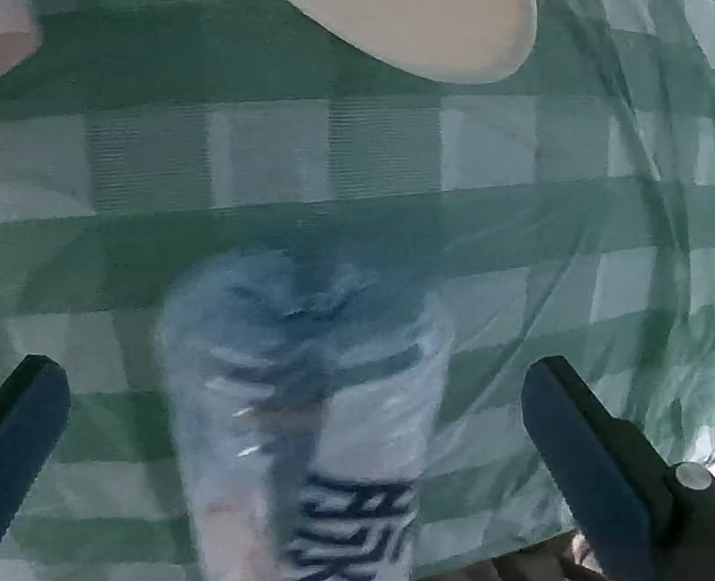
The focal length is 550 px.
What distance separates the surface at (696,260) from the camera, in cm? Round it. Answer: I'd say 22 cm.
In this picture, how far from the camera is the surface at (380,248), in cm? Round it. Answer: That's 17 cm.
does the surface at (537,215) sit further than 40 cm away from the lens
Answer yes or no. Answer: No.
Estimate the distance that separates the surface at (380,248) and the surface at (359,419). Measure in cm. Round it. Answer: Approximately 7 cm.
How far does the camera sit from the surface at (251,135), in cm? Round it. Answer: Somewhere near 14 cm.
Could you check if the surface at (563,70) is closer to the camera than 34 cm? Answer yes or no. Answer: Yes.
